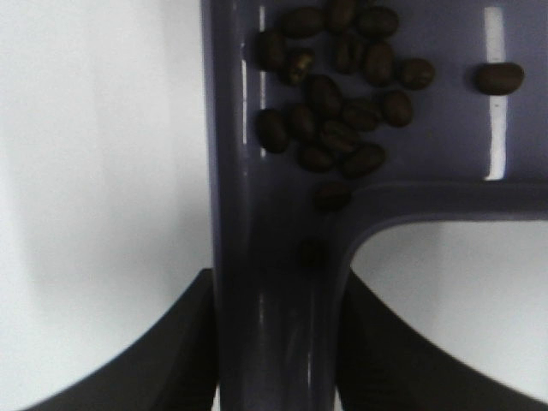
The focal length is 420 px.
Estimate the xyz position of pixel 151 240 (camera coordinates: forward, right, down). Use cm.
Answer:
(14.0, -4.0, 1.8)

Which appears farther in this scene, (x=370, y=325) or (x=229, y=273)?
(x=229, y=273)

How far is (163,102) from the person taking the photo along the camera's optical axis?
126mm

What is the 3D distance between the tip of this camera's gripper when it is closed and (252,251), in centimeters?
1.4

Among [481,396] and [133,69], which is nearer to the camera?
[481,396]

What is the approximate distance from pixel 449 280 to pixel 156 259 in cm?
9.8

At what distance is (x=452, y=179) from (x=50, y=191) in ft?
0.41

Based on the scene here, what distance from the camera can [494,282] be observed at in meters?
0.14

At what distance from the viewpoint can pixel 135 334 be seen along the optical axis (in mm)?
150

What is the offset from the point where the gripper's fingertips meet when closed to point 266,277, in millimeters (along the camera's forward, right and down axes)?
(6, -2, -5)

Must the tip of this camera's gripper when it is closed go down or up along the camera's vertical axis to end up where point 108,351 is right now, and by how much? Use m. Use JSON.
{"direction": "down", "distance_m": 0.027}

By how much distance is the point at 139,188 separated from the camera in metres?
0.14

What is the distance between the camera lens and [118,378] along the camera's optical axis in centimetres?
6.7

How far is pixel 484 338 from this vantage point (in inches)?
5.85

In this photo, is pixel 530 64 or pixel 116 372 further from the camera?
pixel 530 64

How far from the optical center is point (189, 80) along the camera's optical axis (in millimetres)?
123

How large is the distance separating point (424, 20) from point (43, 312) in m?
0.15

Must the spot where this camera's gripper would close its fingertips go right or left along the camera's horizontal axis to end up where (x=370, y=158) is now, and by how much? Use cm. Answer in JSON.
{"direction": "right", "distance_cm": 2.7}

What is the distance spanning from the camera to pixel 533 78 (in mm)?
118

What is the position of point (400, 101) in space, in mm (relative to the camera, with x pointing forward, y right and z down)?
(114, 34, -23)

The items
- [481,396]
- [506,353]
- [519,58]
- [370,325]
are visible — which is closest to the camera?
[481,396]

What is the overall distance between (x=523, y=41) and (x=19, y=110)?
146 millimetres

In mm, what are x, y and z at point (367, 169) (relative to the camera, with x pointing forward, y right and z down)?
(118, 26, -5)

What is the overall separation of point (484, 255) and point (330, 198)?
0.195 feet

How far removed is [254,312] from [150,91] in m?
0.07

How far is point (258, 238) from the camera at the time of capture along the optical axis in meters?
0.12

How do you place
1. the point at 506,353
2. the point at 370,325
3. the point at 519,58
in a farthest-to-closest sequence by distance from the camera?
the point at 506,353, the point at 519,58, the point at 370,325
